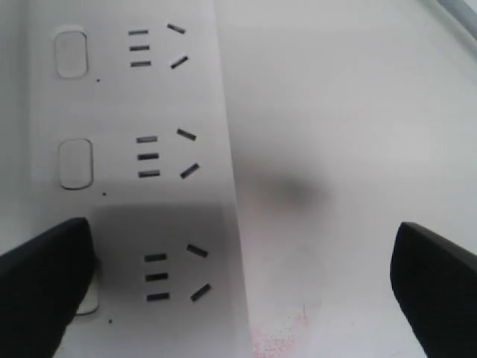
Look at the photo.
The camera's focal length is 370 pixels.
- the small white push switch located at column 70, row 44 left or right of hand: left
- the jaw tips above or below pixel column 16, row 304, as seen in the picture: above
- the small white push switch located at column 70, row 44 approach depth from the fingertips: 0.036 metres
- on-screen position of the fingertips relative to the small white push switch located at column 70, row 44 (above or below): below
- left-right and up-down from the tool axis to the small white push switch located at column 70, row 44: 0.060 metres left, 0.068 metres up
